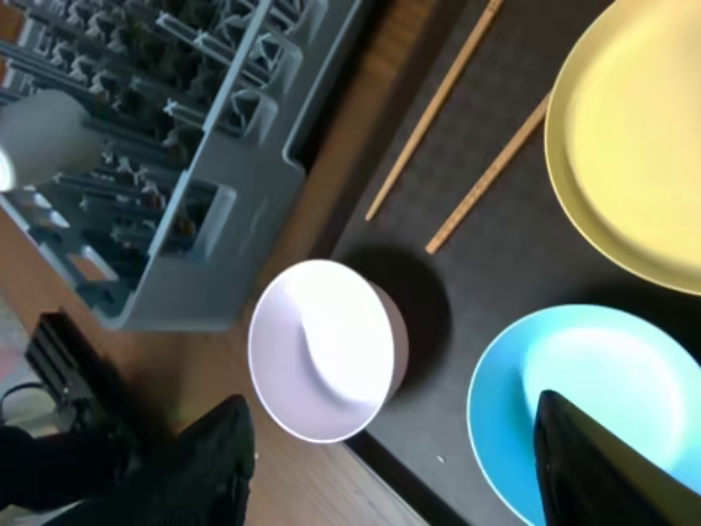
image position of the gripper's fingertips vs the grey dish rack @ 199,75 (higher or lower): lower
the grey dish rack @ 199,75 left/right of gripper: left
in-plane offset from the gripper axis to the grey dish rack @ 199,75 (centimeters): left: 17.6, up: 4.6
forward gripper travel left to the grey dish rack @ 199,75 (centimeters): 40.0
